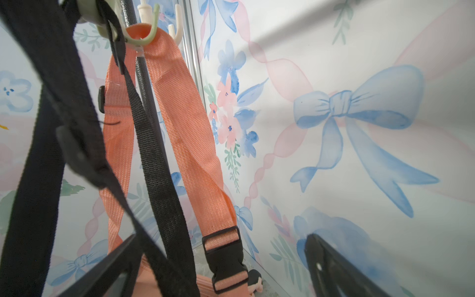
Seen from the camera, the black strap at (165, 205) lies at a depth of 0.14 metres.
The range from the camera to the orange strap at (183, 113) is 0.17 metres.
